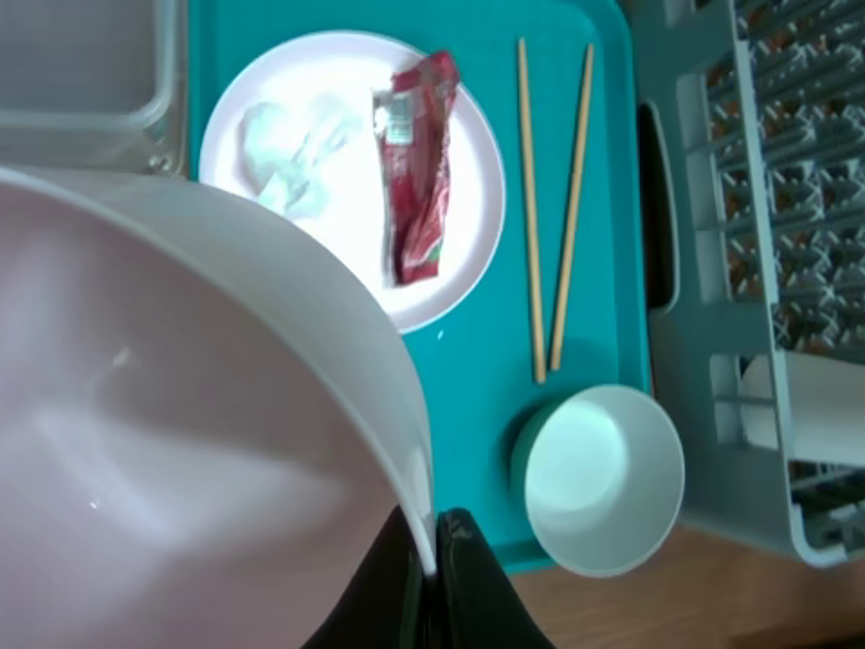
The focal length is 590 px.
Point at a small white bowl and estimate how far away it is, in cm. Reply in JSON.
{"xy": [597, 458], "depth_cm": 41.8}
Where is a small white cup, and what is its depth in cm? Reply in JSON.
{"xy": [856, 402], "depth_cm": 34.4}
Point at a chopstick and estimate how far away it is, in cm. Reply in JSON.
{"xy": [588, 62], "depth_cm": 42.3}
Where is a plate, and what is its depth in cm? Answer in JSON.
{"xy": [341, 63], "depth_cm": 35.6}
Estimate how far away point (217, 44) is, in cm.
34.7
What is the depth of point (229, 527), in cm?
15.3
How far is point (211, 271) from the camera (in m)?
0.074
